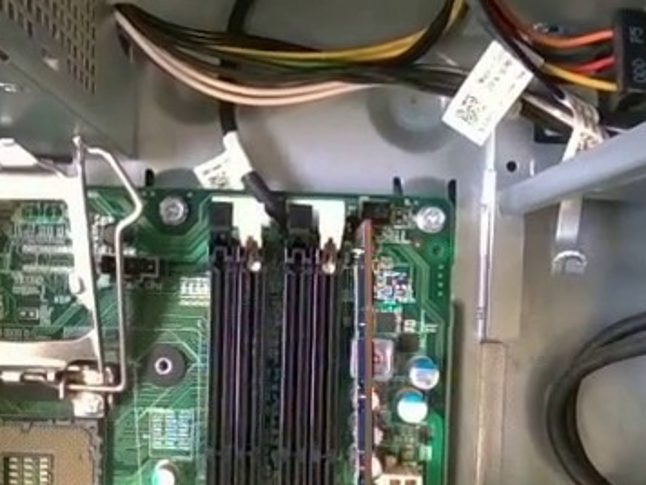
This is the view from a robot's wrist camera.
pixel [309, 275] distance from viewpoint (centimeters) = 20
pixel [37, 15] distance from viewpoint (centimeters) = 14
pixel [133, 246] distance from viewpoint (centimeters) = 20
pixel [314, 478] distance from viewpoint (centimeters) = 19
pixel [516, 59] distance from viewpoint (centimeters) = 18
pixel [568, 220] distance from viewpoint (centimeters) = 20
